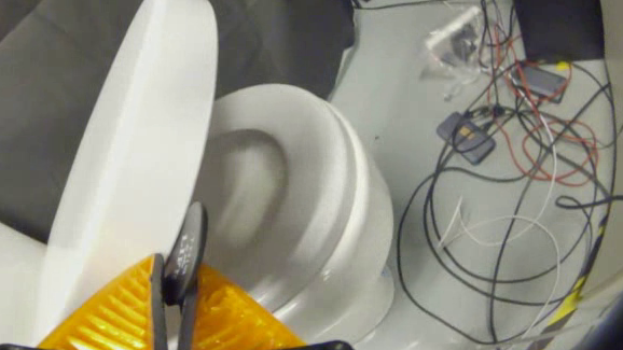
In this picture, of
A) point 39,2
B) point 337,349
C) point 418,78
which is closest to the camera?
point 337,349

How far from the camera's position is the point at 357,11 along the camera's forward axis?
104.0 cm

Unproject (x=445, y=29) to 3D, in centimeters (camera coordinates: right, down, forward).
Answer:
(35.1, -35.8, 73.7)

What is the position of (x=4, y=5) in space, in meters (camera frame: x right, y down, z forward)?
(-0.535, -0.355, 0.388)

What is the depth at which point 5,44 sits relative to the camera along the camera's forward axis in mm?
419

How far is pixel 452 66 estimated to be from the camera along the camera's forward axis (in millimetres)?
700

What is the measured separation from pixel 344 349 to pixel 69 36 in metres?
0.718

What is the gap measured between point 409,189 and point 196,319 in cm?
54.9

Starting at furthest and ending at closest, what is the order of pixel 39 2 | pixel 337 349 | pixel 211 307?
pixel 39 2, pixel 211 307, pixel 337 349

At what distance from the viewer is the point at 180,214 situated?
0.418 ft

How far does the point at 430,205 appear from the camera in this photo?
56.0cm

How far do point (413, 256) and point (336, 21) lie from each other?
0.790m

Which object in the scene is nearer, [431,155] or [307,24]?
[431,155]

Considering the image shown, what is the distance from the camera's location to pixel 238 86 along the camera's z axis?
0.801 meters

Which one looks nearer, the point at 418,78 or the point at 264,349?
the point at 264,349

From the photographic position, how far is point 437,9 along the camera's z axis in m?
0.840

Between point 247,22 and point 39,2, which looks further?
point 247,22

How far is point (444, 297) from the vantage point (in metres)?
0.443

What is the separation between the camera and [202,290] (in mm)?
113

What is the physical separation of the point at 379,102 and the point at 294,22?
1.120 ft

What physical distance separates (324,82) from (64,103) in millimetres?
692

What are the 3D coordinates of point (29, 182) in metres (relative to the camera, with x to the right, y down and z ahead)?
(-0.540, 0.038, 0.532)
